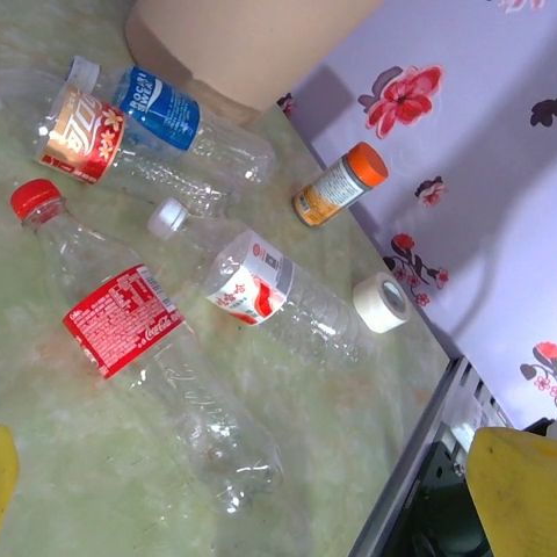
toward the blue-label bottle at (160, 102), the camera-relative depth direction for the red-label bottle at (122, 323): farther
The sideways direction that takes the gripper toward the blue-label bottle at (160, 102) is left.
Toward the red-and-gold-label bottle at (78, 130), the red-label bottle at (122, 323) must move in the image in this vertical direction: up.
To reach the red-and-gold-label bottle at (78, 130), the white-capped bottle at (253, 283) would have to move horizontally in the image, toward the left.
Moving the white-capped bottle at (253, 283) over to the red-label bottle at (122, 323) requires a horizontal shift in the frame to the left.
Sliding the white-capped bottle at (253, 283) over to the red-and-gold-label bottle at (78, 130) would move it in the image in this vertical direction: up.
